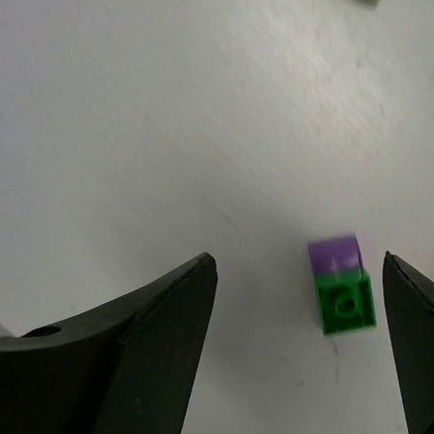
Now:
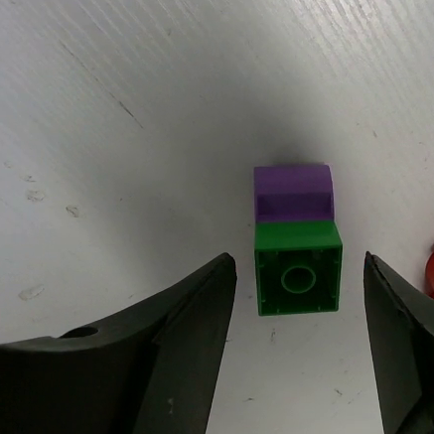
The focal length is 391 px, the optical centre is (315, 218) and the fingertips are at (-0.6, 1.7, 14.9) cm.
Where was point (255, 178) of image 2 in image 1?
[309, 250]
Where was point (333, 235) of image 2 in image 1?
[363, 275]
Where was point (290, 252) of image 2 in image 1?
[337, 289]
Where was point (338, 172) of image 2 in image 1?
[361, 237]
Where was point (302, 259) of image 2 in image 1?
[346, 294]
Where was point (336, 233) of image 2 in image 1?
[365, 273]
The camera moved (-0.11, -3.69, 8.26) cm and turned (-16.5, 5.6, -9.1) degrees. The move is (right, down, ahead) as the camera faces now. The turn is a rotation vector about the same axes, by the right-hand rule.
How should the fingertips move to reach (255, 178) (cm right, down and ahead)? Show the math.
In image 1: (309, 250)
Lens distortion: small
With the camera's turn undone = (309, 250) rotated by (16.5, -5.6, 9.1) degrees = (274, 132)
Shift in y = 132 - 178 = -46 px
Pixels from centre = 132 - 218 = -86 px
Depth = (focal length * move down - pixels from centre * move ahead) / shift = (391 * (-3.69) - (-86) * 8.26) / (-46) = (-1442.79 - (-710.36)) / (-46) = -732.43 / (-46) = 15.9 cm
Right of the camera = (x - centre x) * depth / focal length = (255 - 315) * 15.9 / 391 = -2.4 cm
Down from the camera = (y - centre y) * depth / focal length = (178 - 218) * 15.9 / 391 = -1.6 cm
From the fingertips = (right, down, depth) - fingertips = (-2.4, -1.6, 15.9) - (-0.6, 1.7, 14.9) = (-1.8, -3.3, 1.0) cm
Is that point where the fingertips would close? no
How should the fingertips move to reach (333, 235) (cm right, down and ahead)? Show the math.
In image 1: (363, 275)
Lens distortion: small
With the camera's turn undone = (363, 275) rotated by (16.5, -5.6, 9.1) degrees = (324, 166)
Shift in y = 166 - 235 = -69 px
Pixels from centre = 166 - 218 = -52 px
Depth = (focal length * move down - pixels from centre * move ahead) / shift = (391 * (-3.69) - (-52) * 8.26) / (-69) = (-1442.79 - (-429.52)) / (-69) = -1013.27 / (-69) = 14.7 cm
Right of the camera = (x - centre x) * depth / focal length = (333 - 315) * 14.7 / 391 = 0.7 cm
Down from the camera = (y - centre y) * depth / focal length = (235 - 218) * 14.7 / 391 = 0.6 cm
From the fingertips = (right, down, depth) - fingertips = (0.7, 0.6, 14.7) - (-0.6, 1.7, 14.9) = (1.3, -1.1, -0.2) cm
Is that point where the fingertips would close? maybe
